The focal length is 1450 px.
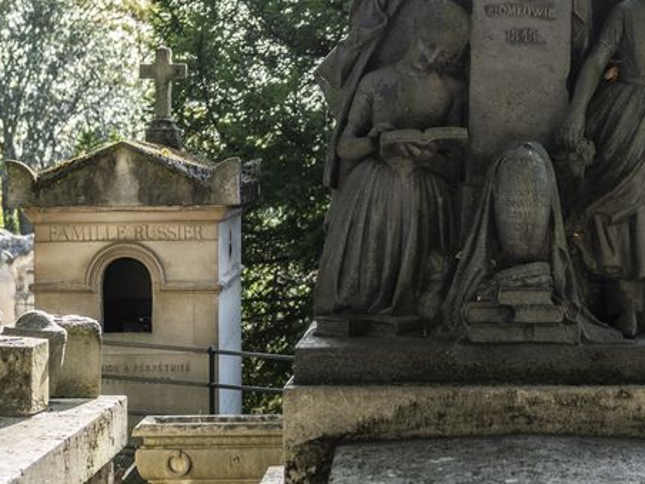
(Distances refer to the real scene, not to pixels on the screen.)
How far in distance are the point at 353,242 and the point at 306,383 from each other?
0.63 m

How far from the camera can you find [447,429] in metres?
4.83

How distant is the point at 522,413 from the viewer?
481cm

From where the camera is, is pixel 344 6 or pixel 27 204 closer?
pixel 27 204

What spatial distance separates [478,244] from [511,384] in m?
0.52

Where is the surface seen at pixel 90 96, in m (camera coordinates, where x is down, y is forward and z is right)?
(-3.80, 38.15, -6.02)

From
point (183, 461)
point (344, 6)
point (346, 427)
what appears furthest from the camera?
point (344, 6)

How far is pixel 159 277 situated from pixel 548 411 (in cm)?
716

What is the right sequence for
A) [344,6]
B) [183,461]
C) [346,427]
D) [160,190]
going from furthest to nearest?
[344,6] → [160,190] → [183,461] → [346,427]

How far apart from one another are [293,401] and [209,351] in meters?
4.95

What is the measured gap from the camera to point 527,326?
195 inches

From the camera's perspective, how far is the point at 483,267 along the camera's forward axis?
5070 mm

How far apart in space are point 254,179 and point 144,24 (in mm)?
21689

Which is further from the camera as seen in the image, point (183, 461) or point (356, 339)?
point (183, 461)

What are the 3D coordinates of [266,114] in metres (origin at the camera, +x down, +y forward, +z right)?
(-1.31, 15.01, -0.58)

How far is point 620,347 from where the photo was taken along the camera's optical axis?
4927mm

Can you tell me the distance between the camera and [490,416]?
4.82 metres

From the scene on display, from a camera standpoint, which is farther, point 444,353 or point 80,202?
point 80,202

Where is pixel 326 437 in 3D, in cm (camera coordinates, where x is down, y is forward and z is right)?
(66, 492, 1)

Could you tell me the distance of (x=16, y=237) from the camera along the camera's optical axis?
22.7m

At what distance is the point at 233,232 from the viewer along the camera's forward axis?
12269mm

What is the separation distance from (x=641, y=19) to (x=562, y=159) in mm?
594

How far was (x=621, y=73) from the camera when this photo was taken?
17.3 feet
